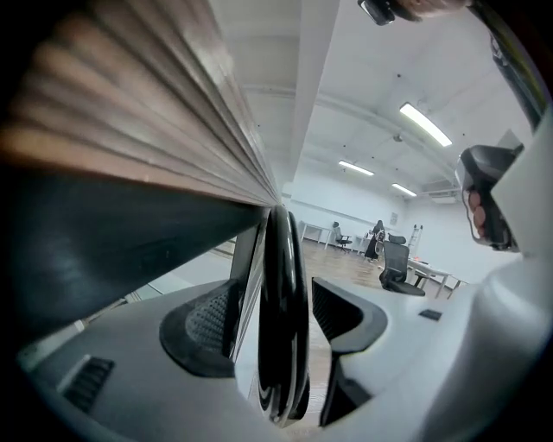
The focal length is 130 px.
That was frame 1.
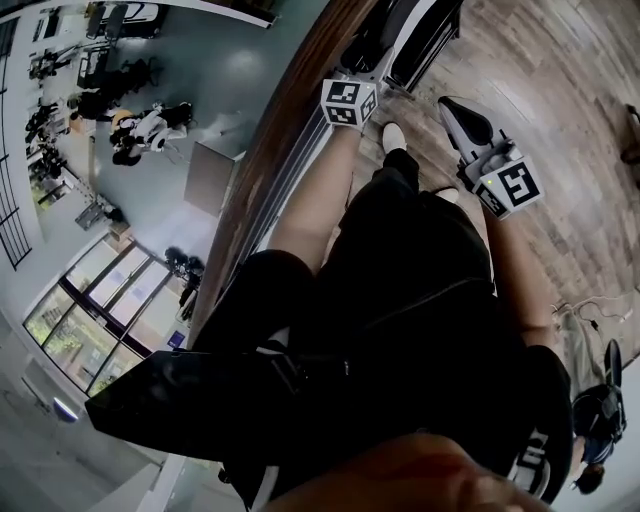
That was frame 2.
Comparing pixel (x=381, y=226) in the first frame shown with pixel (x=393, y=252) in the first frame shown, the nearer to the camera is pixel (x=393, y=252) in the first frame shown.
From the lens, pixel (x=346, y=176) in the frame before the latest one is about 4.91 metres away.
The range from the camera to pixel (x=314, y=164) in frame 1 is 4.99 metres.
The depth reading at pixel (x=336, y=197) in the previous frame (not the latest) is 5.05 metres.
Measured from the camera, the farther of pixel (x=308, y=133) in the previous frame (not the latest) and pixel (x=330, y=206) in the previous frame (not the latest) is pixel (x=330, y=206) in the previous frame (not the latest).
